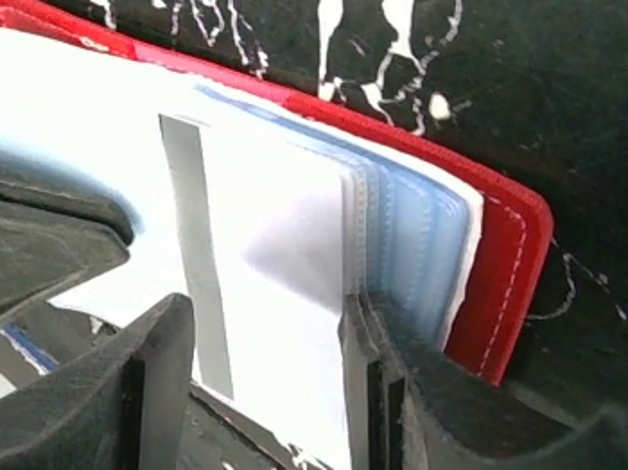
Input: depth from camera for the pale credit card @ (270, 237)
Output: approx. 15.5 cm
